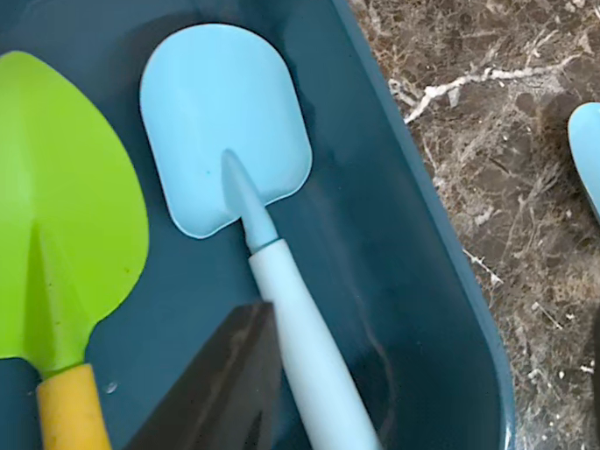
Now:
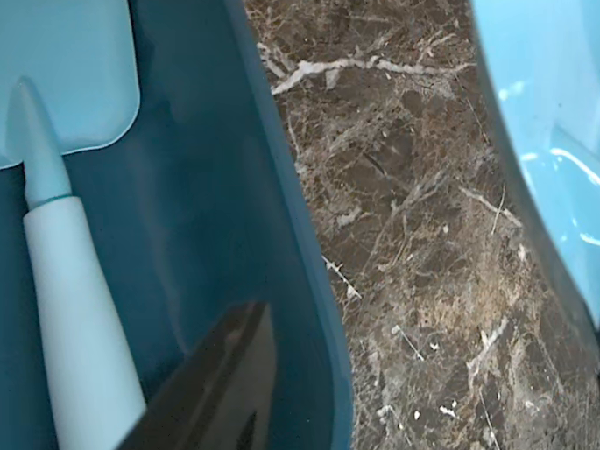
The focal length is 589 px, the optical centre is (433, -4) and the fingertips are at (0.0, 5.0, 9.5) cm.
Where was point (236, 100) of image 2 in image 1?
[382, 140]
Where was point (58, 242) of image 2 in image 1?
[276, 276]
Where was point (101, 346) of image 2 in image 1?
[318, 349]
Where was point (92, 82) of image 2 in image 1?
[275, 145]
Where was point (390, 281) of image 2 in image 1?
[525, 266]
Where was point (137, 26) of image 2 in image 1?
[300, 94]
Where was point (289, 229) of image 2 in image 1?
[439, 241]
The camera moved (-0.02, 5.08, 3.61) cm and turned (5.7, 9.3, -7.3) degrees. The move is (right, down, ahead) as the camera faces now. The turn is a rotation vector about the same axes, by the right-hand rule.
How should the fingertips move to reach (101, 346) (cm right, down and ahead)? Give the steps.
Same point in image 1: (318, 349)
Lens distortion: small, but non-square pixels can throw off triangulation
Estimated depth ~ 18.5 cm
Right of the camera ~ -10.4 cm
Down from the camera ~ 10.3 cm
Offset = (right, down, depth) - fingertips = (-10.4, 10.3, 18.5) - (0.0, 5.0, 9.5) = (-10.4, 5.3, 9.0) cm
Is that point where the fingertips would close? no
